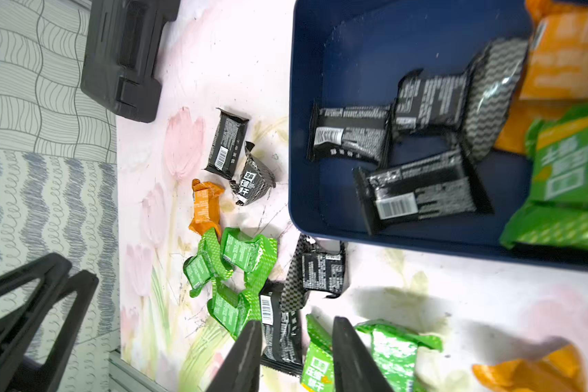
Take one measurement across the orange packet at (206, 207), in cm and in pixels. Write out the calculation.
True span ≈ 6.6 cm
Edges: (205, 232), (208, 181)
Span in the image = √((208 - 205)² + (232 - 181)²) = 51 px
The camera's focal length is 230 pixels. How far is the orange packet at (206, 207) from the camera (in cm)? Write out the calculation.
Distance = focal length · true span / span in the image = 230 · 6.6 / 51 = 29.8 cm
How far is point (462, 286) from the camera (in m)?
0.169
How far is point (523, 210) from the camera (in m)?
0.141
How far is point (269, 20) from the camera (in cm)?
27.4
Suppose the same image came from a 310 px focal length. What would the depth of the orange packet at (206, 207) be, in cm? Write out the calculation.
Distance = focal length · true span / span in the image = 310 · 6.6 / 51 = 40.1 cm
